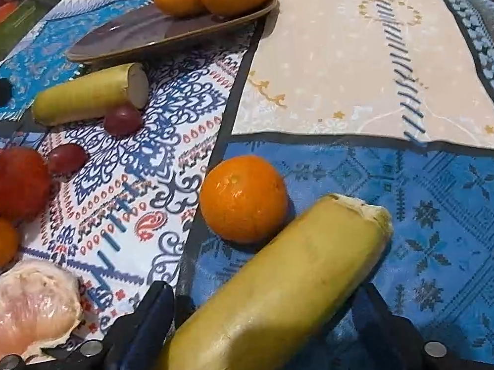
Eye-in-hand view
Question: The brown plate at <145, 30> would fall on which page of a book spread, left or right, if the image is printed as-is?
Answer: Left

Question: To slide the patchwork cloth at <389, 86> away from the centre of the photo, which side of it should you push on, right or left?
Answer: Left

